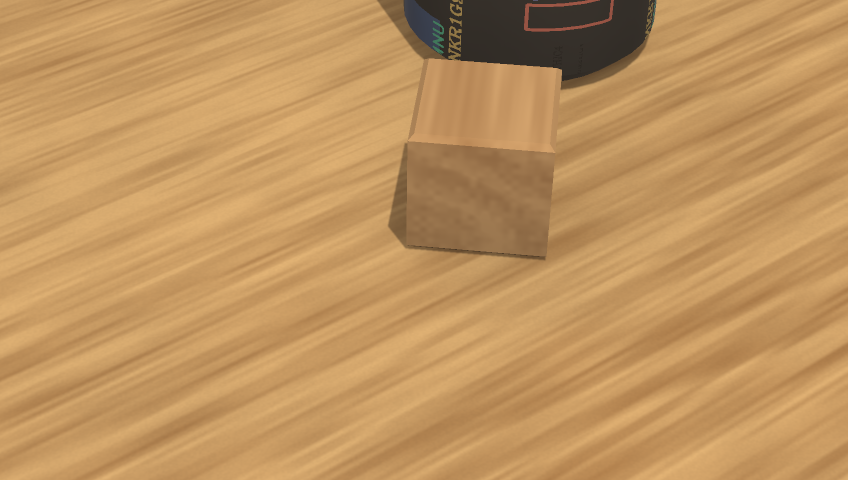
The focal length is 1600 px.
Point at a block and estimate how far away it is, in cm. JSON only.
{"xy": [482, 157], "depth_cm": 36.2}
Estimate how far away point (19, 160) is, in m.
0.41
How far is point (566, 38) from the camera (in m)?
0.42
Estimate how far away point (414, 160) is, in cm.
36.5
